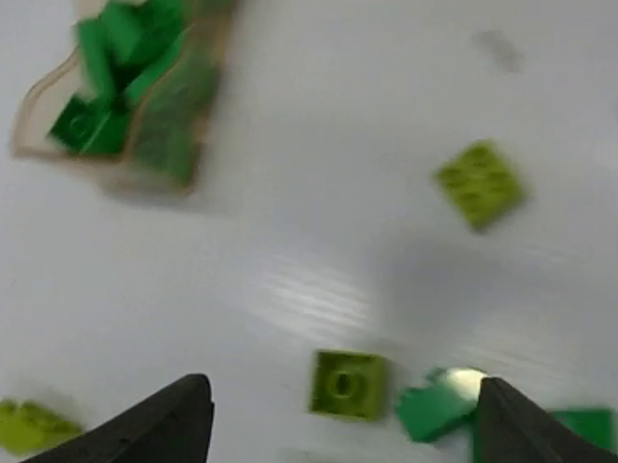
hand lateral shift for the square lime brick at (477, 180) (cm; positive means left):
-6
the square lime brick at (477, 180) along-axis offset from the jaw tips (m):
0.17
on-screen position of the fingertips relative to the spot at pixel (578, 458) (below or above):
above
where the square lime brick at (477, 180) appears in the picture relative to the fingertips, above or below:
above
